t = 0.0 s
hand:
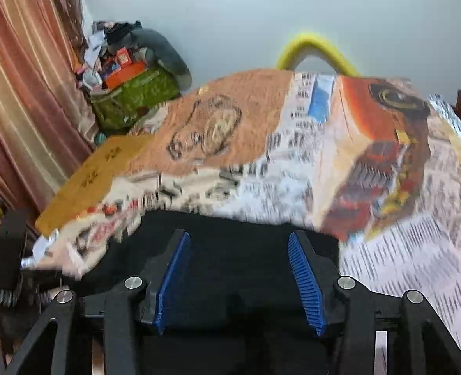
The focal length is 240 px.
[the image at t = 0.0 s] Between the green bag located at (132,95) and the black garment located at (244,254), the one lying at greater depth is the green bag.
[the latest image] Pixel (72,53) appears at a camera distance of 1.42 m.
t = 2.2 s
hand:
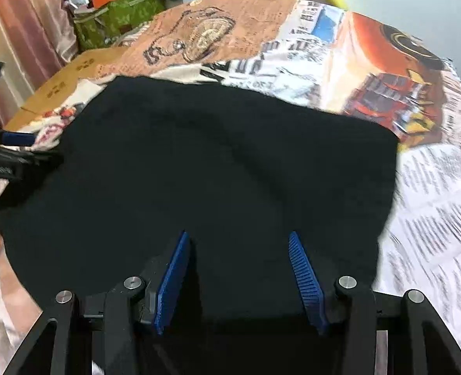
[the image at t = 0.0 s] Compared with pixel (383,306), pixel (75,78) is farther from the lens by 1.42 m.
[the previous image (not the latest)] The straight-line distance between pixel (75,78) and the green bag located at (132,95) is 0.67 m.
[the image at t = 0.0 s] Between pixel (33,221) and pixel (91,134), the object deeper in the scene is pixel (91,134).
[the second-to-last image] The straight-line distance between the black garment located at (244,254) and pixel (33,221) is 1.78 m.
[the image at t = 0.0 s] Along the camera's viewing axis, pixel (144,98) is 1.43 m out.
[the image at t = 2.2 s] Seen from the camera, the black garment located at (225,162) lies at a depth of 0.15 m.
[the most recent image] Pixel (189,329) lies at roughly 0.10 m from the camera.
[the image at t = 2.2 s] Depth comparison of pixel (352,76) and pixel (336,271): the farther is pixel (352,76).
